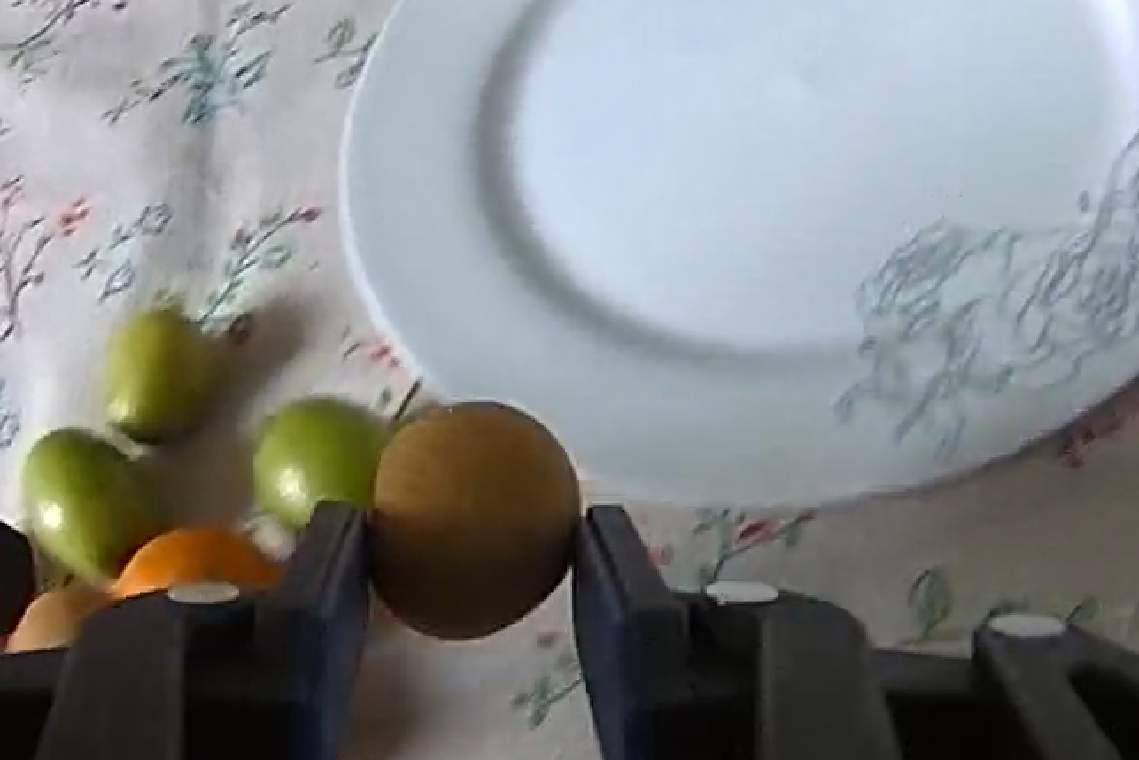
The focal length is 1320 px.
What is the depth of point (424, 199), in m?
0.288
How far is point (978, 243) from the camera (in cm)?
23.4
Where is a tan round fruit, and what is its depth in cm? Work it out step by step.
Pixel: (475, 486)
Edges: (470, 638), (479, 402)
Size in pixels = sqrt((479 - 470)^2 + (638 - 402)^2) = 236 px
Physical size ≈ 2.7 cm
Distance from the camera = focal length * physical size / size in pixels = 1320 * 2.7 / 236 = 15.1 cm
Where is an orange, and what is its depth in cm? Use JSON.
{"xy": [209, 550], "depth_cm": 23.3}
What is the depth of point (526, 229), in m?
0.280
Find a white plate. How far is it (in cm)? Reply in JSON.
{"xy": [819, 133], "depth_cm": 26.8}
